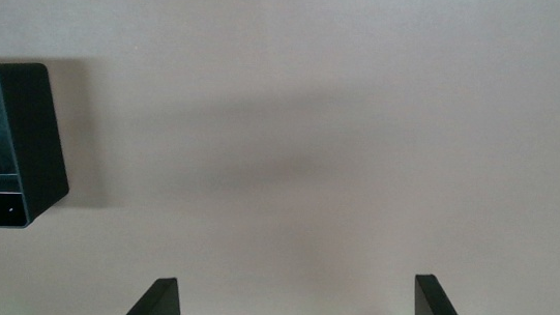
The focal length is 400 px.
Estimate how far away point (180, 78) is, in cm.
61.0
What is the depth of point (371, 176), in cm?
62.8
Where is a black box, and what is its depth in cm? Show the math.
Pixel: (28, 174)
Edges: (29, 63), (29, 223)
Size in pixels = 223 - 63 = 160 px
True size ≈ 22.8 cm
Distance = focal length * true size / size in pixels = 400 * 22.8 / 160 = 57.0 cm
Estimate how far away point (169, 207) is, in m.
0.670
